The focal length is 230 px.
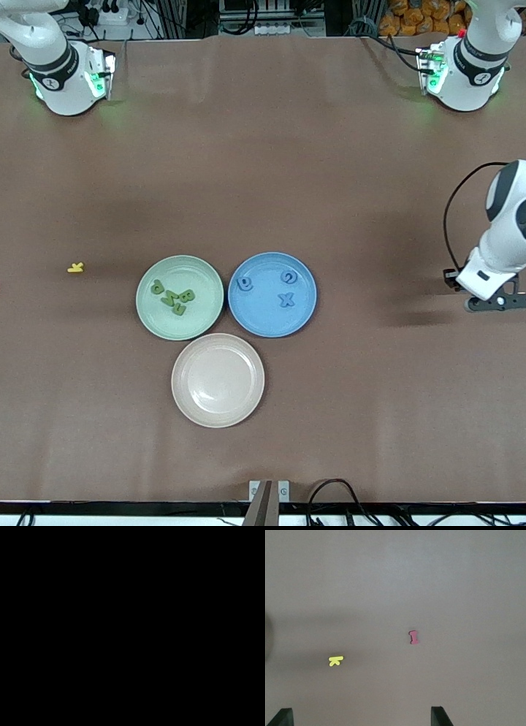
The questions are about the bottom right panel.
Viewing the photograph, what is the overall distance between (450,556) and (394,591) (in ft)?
0.501

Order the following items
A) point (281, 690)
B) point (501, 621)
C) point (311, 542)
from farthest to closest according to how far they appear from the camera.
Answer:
point (501, 621)
point (281, 690)
point (311, 542)

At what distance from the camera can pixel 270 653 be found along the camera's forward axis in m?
0.533

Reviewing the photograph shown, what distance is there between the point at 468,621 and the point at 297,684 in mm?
443

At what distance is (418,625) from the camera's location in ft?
1.867

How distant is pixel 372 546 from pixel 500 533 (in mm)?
300

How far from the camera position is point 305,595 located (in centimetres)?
52.2

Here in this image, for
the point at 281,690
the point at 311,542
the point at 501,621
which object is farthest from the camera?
the point at 501,621

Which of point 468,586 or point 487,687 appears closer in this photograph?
point 468,586

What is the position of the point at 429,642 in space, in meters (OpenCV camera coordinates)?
(0.082, 0.035, 0.580)

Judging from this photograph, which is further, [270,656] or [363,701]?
[363,701]

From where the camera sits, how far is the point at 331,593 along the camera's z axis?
0.529 m

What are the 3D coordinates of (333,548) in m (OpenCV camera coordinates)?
(-0.141, -0.177, 0.513)

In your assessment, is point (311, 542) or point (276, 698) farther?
point (276, 698)

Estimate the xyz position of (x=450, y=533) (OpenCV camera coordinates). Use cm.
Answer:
(12.6, -21.7, 54.3)

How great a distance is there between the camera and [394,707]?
597 millimetres

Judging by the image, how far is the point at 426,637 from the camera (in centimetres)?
57.7

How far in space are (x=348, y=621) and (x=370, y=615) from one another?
0.054 m

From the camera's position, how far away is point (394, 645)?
0.570 metres

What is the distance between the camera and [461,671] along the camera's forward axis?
1.981 feet

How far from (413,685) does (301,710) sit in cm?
28.9

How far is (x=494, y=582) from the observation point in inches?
22.67

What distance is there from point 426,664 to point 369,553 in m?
0.297
